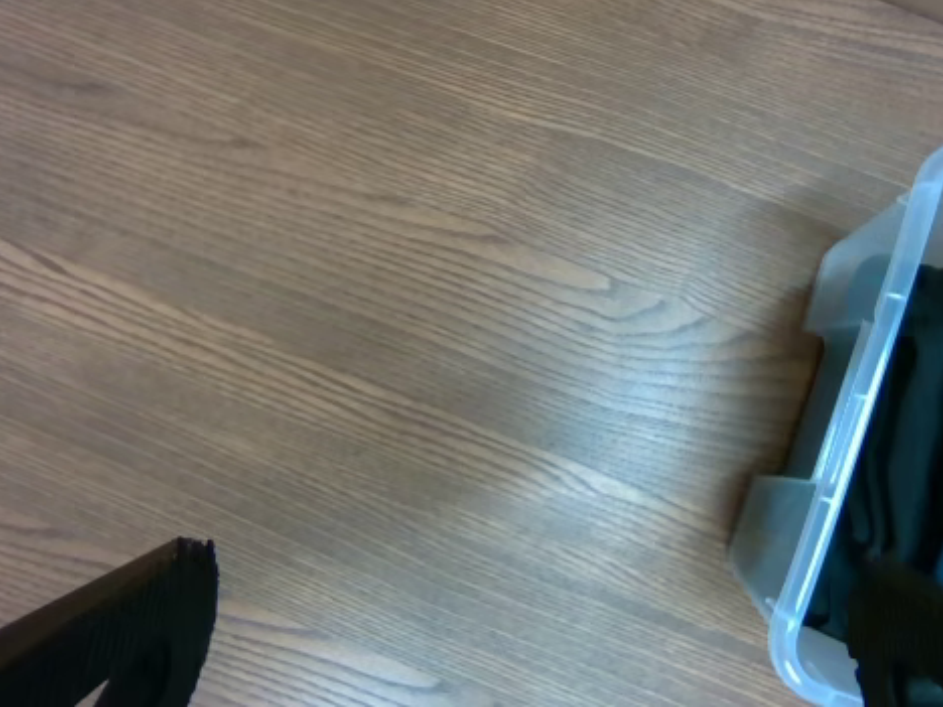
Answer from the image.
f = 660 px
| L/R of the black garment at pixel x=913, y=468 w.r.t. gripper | right |
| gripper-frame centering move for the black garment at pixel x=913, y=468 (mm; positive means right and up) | (189, -122) |
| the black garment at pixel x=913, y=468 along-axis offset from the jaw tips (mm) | 191 |
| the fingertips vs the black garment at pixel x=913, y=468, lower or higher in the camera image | lower |
